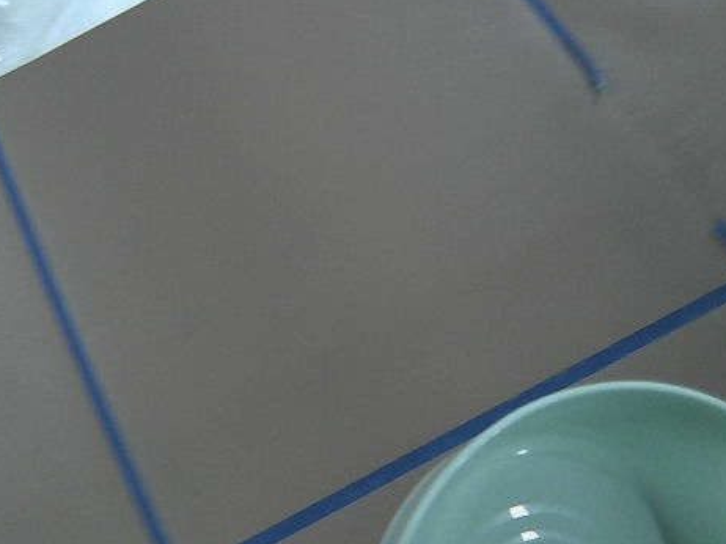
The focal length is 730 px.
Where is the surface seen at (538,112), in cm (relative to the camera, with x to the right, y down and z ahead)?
(11.7, -10.7, 49.7)

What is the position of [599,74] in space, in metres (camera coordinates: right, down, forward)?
(0.158, -0.132, 0.500)

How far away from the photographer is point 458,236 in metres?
0.478

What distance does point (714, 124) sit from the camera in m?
0.481

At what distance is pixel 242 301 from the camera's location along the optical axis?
1.581ft

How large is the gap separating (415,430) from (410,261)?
0.351ft

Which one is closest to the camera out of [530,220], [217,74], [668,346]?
[668,346]

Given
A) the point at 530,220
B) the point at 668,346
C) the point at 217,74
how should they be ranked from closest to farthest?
1. the point at 668,346
2. the point at 530,220
3. the point at 217,74

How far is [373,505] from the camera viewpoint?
435mm

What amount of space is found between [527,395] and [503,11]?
26.9 centimetres

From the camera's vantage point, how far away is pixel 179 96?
0.533 m

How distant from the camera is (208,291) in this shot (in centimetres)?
48.6

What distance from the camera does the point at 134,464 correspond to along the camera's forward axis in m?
0.457

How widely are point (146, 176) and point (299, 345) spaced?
0.169 metres

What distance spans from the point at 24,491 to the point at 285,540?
17.4 centimetres

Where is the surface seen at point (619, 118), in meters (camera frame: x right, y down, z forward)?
(0.168, -0.100, 0.489)

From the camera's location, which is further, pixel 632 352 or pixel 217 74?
pixel 217 74

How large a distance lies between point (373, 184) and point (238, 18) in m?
0.174

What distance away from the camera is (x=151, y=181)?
1.691 ft

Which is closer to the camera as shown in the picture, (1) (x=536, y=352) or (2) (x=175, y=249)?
(1) (x=536, y=352)

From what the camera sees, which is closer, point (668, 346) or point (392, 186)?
point (668, 346)

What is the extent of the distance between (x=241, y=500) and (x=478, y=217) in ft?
0.765

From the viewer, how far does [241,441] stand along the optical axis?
45.5cm
